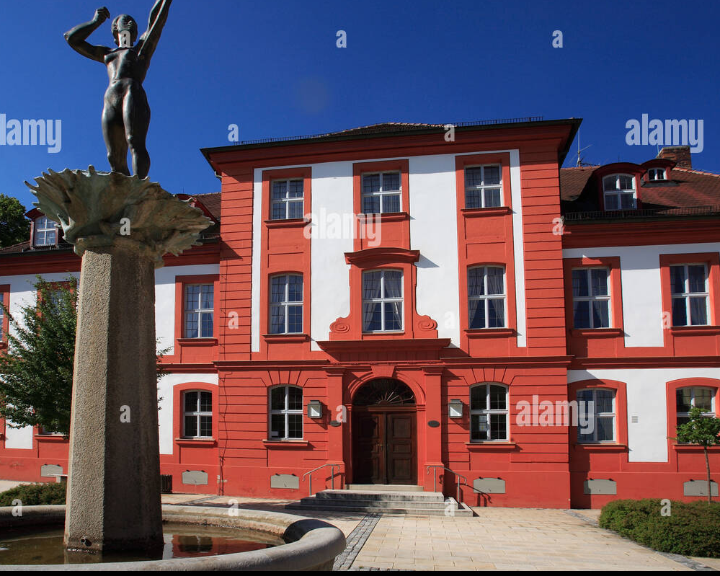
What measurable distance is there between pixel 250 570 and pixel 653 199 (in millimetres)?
20262

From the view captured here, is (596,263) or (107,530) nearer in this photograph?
(107,530)

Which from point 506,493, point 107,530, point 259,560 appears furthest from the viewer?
point 506,493

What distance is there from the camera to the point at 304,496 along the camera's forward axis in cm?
2042

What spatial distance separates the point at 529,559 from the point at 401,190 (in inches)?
471

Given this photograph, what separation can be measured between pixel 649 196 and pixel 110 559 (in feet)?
66.8

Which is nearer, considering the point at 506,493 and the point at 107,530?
the point at 107,530

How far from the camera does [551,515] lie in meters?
18.2

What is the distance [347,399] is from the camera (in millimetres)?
20645

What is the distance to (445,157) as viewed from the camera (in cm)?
2116

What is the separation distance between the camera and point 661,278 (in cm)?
2004

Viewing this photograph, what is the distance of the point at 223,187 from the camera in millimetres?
22626

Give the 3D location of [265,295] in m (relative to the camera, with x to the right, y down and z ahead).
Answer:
(-2.87, 0.24, 21.85)

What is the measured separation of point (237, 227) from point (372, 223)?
435 centimetres

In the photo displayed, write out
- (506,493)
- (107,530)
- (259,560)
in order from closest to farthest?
(259,560)
(107,530)
(506,493)

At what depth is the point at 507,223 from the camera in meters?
20.6

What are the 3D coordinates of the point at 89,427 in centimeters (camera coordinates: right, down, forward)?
(-228, 118, 608)

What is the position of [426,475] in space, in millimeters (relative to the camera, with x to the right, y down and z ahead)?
(1785, 5053, 19736)

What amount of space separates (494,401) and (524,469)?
6.36 feet

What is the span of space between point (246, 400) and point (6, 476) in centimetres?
938

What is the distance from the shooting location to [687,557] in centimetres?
1275

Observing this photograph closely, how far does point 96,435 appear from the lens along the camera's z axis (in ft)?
19.9
